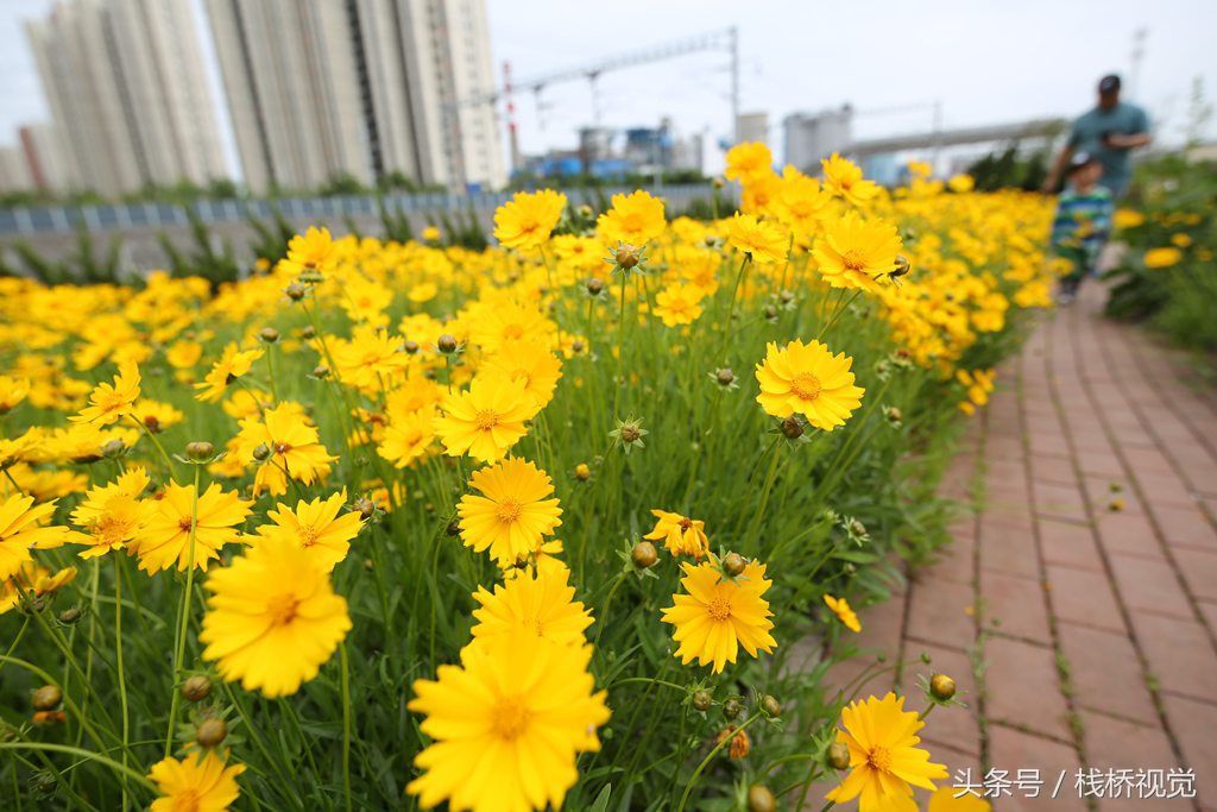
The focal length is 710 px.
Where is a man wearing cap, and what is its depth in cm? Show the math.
Position in the image: (1105, 138)
Edges: (1051, 193), (1126, 102)
Apparent span = √((1126 − 1051)² + (193 − 102)²) = 118 px
Real span ≈ 81.3 cm
Depth = focal length × real span / apparent span = 710 × 81.3 / 118 = 489.2 cm
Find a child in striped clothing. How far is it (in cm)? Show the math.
Position in the image: (1080, 221)
Edges: (1071, 301), (1089, 153)
Apparent span = √((1089 − 1071)² + (301 − 153)²) = 149 px
Real span ≈ 101.4 cm
Depth = focal length × real span / apparent span = 710 × 101.4 / 149 = 483.2 cm
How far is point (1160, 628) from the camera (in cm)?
216.1
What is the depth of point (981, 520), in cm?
258.9
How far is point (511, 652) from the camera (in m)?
1.226
